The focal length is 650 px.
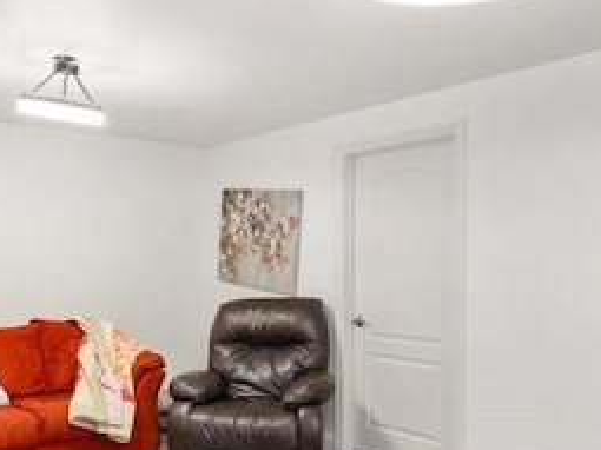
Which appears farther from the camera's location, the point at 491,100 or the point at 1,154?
the point at 1,154

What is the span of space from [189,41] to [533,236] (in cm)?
201

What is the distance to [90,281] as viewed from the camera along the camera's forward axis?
5031mm

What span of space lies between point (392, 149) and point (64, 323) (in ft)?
8.37

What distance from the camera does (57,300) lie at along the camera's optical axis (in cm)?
486

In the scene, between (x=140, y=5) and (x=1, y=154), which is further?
(x=1, y=154)

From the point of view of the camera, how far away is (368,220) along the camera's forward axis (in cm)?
443

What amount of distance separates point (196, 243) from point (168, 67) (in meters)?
2.43

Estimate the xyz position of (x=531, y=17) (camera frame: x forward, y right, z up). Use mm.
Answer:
(2787, 963, 857)

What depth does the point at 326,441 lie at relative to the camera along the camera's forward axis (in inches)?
179

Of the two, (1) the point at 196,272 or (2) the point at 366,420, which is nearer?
(2) the point at 366,420

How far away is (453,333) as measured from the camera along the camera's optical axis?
375 centimetres

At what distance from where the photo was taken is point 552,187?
338 cm

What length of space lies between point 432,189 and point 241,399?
183 centimetres

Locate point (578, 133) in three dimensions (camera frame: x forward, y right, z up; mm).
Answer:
(3287, 1383, 447)

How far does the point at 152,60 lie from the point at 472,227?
197 centimetres

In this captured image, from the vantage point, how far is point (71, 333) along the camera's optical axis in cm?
442

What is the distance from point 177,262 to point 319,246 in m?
1.50

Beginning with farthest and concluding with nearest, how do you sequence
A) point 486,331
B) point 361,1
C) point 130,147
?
point 130,147 > point 486,331 > point 361,1

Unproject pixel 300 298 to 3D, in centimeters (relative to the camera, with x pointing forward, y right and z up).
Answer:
(465, 0, -54)

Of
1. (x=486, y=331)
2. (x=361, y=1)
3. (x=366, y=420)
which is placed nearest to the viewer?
(x=361, y=1)

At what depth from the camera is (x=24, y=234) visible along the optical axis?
4.72 meters

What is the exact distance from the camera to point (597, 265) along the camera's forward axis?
3.17 meters
